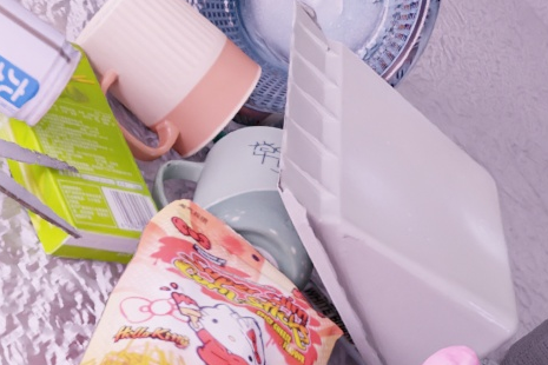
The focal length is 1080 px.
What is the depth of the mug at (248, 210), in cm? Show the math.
Edge pixels: (279, 128), (280, 272)
Physical size ≈ 9.1 cm
Size in the image = sqrt((280 - 279)^2 + (272 - 128)^2) = 144 px
Distance = focal length * physical size / size in the image = 1080 * 9.1 / 144 = 68.2 cm
